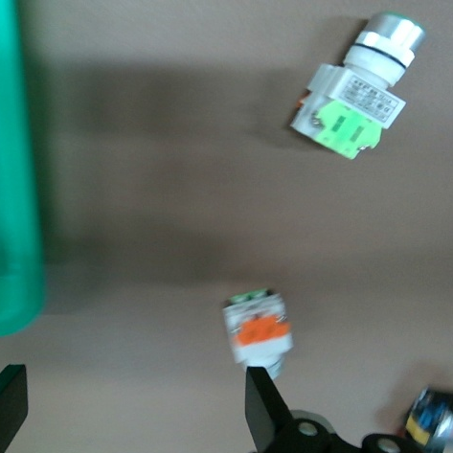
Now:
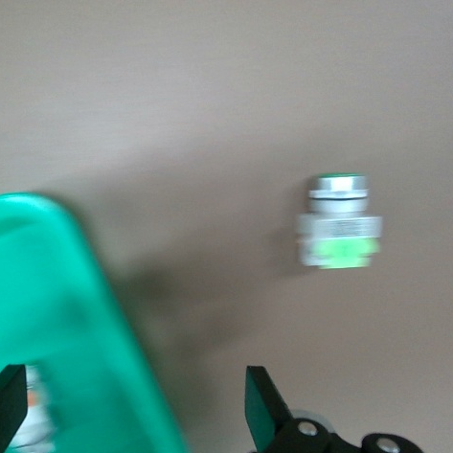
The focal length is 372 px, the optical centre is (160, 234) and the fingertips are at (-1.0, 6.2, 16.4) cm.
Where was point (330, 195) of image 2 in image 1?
[382, 47]
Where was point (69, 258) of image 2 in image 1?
out of view
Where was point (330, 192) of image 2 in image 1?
[385, 42]
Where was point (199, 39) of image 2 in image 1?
out of view
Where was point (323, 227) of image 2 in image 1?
[352, 85]
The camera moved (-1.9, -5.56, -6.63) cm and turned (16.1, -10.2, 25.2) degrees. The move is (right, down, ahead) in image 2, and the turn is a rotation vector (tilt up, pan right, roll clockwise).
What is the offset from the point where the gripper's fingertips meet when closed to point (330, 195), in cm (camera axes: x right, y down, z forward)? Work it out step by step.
Same point in image 1: (382, 47)
Lens distortion: small
Without the rotation = (382, 47) rotated by (-16.1, 10.2, -25.2) degrees = (362, 65)
Parallax in y = 65 - 195 = -130 px
Pixels from centre = 65 - 234 = -169 px
Depth = (focal length · move down - pixels from centre · move ahead) / parallax = (372 · (-5.56) - (-169) · (-6.63)) / (-130) = (-2068.32 - 1120.47) / (-130) = -3188.79 / (-130) = 24.5 cm
Right of the camera = (x - centre x) · depth / focal length = (330 - 160) · 24.5 / 372 = 11.2 cm
Down from the camera = (y - centre y) · depth / focal length = (195 - 234) · 24.5 / 372 = -2.6 cm
Offset = (right, down, depth) - fingertips = (11.2, -2.6, 24.5) - (-1.0, 6.2, 16.4) = (12.2, -8.8, 8.1) cm
Would closing now pinch that exact spot? no
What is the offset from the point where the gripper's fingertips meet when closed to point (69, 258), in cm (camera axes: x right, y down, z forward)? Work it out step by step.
Same point in image 1: out of view, so can't triangulate
Estimated depth ≈ 23.5 cm
Right of the camera = (x - centre x) · depth / focal length = (69 - 160) · 23.5 / 372 = -5.7 cm
Down from the camera = (y - centre y) · depth / focal length = (258 - 234) · 23.5 / 372 = 1.5 cm
Offset = (right, down, depth) - fingertips = (-5.7, 1.5, 23.5) - (-1.0, 6.2, 16.4) = (-4.7, -4.7, 7.1) cm
Would closing now pinch that exact spot? no
